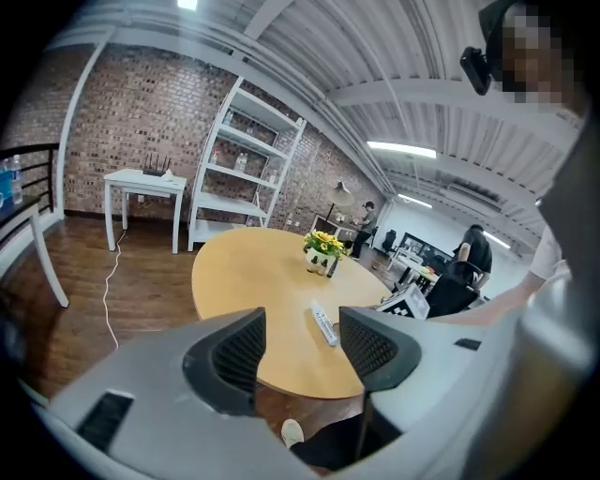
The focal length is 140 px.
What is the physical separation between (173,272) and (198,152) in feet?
5.133

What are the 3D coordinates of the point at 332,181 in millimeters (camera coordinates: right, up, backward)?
(725, 1340, -3312)

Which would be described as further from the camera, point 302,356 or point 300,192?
point 300,192

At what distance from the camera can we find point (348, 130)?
243.1cm

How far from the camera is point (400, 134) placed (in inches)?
84.48

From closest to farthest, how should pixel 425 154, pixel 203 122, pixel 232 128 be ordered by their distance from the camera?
pixel 232 128 < pixel 203 122 < pixel 425 154

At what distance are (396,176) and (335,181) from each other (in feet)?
7.615

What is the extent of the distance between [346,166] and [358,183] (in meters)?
0.859

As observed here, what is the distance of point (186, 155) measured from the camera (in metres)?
1.420

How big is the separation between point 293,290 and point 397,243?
230.96 inches

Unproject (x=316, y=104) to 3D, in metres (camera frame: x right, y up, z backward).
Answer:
(0.229, 2.220, -1.872)

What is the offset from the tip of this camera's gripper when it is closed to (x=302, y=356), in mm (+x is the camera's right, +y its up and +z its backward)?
(-9, -225, -157)

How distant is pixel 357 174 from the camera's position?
379.1 cm

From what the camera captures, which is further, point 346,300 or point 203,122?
point 203,122

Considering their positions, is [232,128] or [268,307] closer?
[268,307]

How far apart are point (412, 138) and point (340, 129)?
1496mm

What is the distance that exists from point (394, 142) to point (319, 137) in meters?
1.454

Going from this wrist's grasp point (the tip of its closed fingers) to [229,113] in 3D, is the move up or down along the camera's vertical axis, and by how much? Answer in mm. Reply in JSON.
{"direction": "up", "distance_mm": 1389}

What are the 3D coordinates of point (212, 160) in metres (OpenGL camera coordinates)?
(-1.054, 0.877, -1.373)

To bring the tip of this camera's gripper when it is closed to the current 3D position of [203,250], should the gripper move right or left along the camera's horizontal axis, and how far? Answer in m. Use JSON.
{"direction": "left", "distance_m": 0.383}

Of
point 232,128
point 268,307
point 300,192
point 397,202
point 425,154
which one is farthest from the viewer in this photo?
point 397,202

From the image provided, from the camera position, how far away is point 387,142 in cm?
187.0

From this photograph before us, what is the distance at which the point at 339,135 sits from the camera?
2780 mm

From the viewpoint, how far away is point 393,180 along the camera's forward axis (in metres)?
4.136

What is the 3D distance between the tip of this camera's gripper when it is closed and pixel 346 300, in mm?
510

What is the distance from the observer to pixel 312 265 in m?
0.640

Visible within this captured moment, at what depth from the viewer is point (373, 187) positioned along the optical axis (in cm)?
464.9
